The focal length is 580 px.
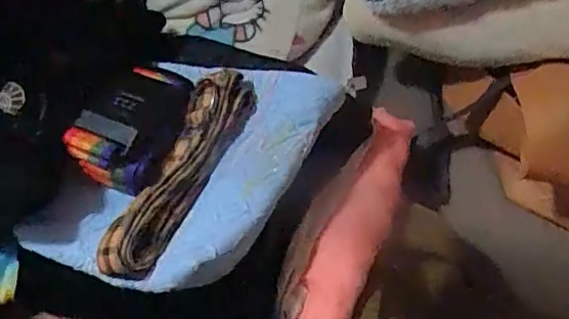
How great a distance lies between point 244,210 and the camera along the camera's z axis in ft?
1.285

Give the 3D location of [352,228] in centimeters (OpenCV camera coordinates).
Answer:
(5.1, 5.2, 43.9)

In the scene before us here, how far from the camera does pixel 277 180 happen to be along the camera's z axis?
0.399m

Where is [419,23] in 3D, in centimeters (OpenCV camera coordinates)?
(12.0, -12.2, 52.2)

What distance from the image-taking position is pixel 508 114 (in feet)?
1.689

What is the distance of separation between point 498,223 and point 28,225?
0.409m

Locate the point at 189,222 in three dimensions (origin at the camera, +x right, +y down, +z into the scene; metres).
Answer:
(-0.066, 0.044, 0.410)

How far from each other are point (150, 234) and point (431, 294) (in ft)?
0.716

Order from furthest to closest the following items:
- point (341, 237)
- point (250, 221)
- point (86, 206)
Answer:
1. point (86, 206)
2. point (341, 237)
3. point (250, 221)

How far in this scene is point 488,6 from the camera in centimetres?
46.7

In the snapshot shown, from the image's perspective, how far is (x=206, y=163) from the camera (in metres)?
0.431

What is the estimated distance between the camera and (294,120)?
0.434m

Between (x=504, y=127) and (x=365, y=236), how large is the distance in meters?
0.181

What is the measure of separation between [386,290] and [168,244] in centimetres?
16.2

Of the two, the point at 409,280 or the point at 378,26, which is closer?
the point at 409,280

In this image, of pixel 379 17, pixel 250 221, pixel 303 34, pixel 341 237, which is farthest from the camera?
pixel 303 34

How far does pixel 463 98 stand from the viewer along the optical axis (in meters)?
0.546

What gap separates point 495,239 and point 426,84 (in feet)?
0.616

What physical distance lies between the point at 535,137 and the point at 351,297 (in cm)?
18.5

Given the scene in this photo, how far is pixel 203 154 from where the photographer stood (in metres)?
0.434

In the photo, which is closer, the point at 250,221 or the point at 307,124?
the point at 250,221

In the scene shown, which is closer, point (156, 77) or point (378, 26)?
point (156, 77)

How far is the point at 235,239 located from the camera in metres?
0.380
